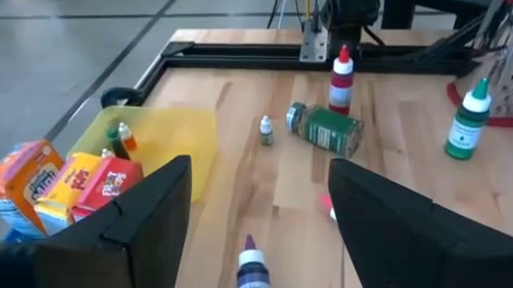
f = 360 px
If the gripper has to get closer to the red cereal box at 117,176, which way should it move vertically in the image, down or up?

down

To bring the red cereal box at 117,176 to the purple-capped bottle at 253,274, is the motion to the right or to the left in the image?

right

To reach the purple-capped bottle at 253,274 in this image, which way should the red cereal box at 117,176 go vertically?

down

